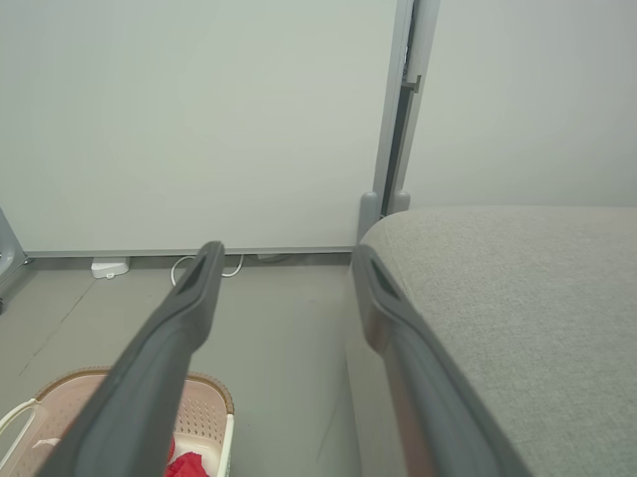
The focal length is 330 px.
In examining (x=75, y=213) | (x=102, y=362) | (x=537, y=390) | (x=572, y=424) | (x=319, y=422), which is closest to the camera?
(x=572, y=424)

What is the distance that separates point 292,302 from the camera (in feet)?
2.643

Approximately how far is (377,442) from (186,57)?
0.693 m

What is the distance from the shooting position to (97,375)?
439mm

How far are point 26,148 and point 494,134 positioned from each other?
104.4cm

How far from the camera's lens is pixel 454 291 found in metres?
0.337

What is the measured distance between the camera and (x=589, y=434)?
0.704 feet

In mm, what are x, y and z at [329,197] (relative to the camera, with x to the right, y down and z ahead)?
(26, -102, 790)

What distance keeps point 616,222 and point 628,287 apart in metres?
0.178

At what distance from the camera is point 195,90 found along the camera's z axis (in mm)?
627

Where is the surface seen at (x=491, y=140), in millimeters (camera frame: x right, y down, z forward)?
(385, -221, 743)

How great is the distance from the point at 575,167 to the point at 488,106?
0.965ft

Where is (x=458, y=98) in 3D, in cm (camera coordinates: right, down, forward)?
(29.1, -29.2, 68.5)

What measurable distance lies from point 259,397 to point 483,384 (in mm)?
454

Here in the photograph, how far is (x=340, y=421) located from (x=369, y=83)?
0.646 metres

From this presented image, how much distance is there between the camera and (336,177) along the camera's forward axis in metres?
0.764

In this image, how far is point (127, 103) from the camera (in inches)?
24.57

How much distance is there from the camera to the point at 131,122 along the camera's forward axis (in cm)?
64.6

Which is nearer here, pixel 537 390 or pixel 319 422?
pixel 537 390

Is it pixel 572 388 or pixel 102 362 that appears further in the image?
pixel 102 362

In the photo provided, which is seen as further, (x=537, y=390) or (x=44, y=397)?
(x=44, y=397)

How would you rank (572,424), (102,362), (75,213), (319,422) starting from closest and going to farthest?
(572,424), (319,422), (102,362), (75,213)

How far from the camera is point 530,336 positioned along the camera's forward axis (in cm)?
28.2
